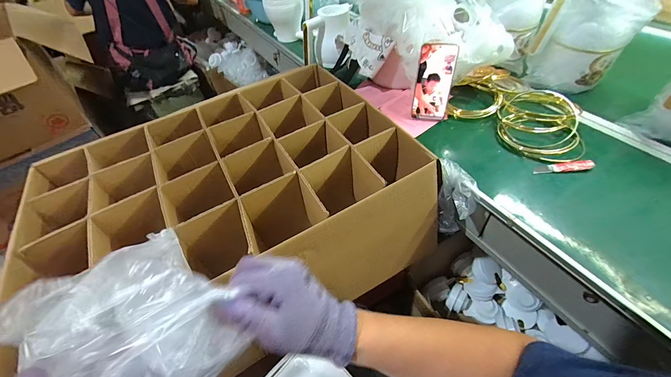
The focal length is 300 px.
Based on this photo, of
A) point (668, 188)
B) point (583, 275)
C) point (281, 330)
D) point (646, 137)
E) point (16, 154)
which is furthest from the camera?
point (16, 154)

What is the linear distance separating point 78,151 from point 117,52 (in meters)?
0.98

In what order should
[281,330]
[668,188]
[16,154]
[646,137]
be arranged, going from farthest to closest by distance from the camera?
[16,154] → [646,137] → [668,188] → [281,330]

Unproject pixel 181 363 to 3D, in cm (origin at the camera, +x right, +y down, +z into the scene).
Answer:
(-12.0, 13.6, 23.1)

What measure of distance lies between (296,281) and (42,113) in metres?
1.46

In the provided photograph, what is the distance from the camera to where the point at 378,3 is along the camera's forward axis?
71.2 cm

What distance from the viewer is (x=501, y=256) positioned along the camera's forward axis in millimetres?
623

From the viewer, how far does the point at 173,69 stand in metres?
1.52

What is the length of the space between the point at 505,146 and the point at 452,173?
0.17 meters

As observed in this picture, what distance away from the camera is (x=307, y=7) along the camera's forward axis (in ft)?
3.34

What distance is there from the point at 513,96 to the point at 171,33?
1.52 meters

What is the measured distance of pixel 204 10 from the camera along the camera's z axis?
1980mm

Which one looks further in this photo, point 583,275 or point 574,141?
point 574,141

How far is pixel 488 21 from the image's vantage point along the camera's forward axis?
2.180ft

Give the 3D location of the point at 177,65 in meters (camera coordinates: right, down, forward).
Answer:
(-0.804, -0.626, 1.516)

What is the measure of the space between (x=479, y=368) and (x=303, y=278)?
195 mm

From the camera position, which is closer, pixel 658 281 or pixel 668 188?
pixel 668 188

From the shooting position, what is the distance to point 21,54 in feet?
3.30

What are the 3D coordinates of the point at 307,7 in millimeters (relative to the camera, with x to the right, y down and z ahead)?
(-95, -617, 1019)

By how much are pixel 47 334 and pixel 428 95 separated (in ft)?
2.31

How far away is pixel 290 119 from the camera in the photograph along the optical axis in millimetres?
731

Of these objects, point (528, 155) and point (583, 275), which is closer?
point (583, 275)

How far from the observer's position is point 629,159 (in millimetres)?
602
